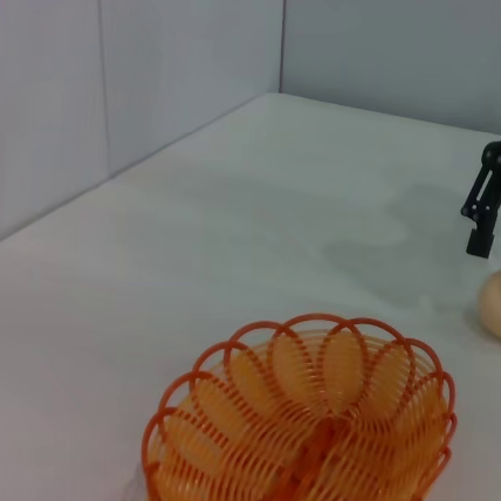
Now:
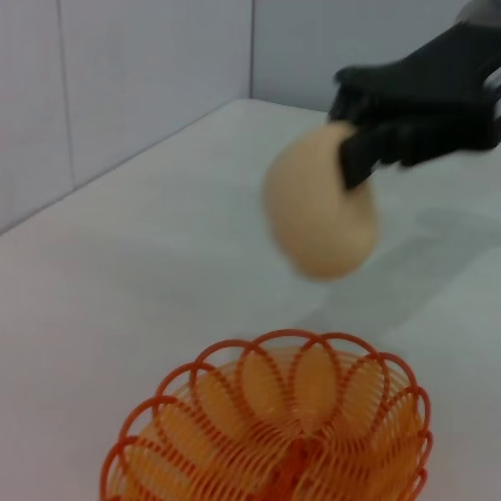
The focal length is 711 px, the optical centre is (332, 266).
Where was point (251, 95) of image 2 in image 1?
[280, 89]
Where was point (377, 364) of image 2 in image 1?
[403, 350]
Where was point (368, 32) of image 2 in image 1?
[398, 29]
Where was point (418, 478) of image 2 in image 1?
[442, 456]
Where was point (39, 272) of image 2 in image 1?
[77, 254]
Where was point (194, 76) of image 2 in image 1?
[227, 70]
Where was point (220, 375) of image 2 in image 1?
[253, 354]
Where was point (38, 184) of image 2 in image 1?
[76, 170]
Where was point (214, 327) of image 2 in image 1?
[245, 311]
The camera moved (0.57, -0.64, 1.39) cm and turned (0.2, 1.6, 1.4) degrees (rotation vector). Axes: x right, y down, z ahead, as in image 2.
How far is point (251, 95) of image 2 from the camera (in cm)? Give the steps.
Same point in image 1: (280, 89)
Lens distortion: small
Without the rotation = (280, 89) rotated by (-0.2, -1.6, -1.4) degrees = (256, 93)
Shift in x = 256 - 251 = 5 px, too small to triangulate
Estimated depth ≈ 93.7 cm
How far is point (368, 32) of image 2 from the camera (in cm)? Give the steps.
Same point in image 1: (398, 29)
Lens distortion: small
Without the rotation = (398, 29) rotated by (-0.2, -1.6, -1.4) degrees = (372, 31)
Shift in x = 372 - 368 = 4 px, too small to triangulate
Estimated depth ≈ 85.6 cm
